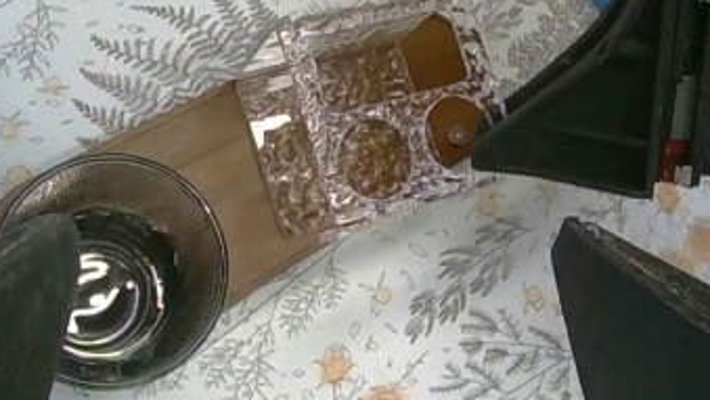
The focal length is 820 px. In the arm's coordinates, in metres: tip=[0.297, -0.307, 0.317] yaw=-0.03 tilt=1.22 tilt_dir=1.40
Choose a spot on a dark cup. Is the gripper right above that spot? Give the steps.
Dark cup: pixel (153, 273)
Spot straight below the gripper: (148, 327)
Gap right in the image: about 0.001 m
Gap up in the image: about 0.022 m
Image right, in the arm's axes = (cos(yaw), sin(yaw)) = (cos(-0.03), sin(-0.03)) = (1.000, -0.030)
Image up, in the arm's axes = (-sin(yaw), cos(yaw)) = (0.030, 1.000)
Move = gap right * image right + gap up * image up = 0.001 * (1.000, -0.030) + 0.022 * (0.030, 1.000) = (0.002, 0.022) m
Goal = tip + move = (0.297, -0.307) + (0.002, 0.022) = (0.299, -0.285) m
Length of the move = sqrt(0.002^2 + 0.022^2) = 0.022 m
Lined up (within 0.02 m)? 0.022 >= 0.02, so no
